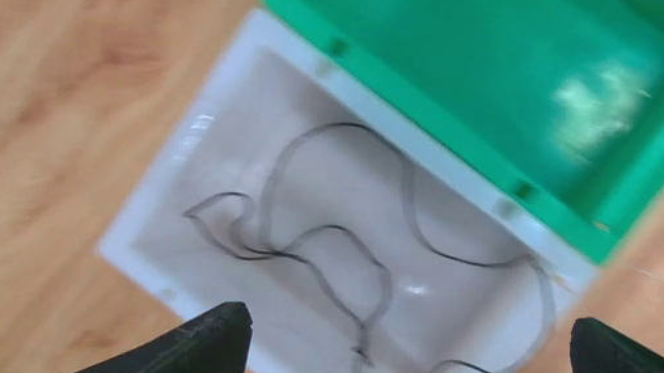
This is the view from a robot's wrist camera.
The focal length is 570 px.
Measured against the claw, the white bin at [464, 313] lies right.
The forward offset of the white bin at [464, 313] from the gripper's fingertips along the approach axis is 8.6 cm.
